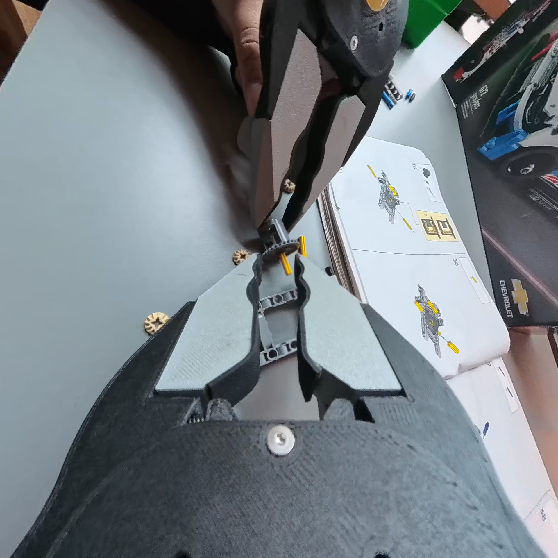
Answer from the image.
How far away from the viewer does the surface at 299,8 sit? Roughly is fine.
0.11m
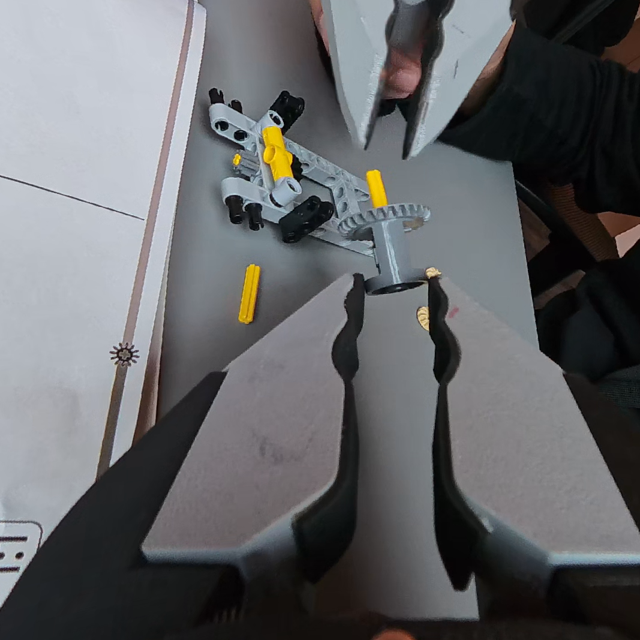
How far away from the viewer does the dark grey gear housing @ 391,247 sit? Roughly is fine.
0.14m
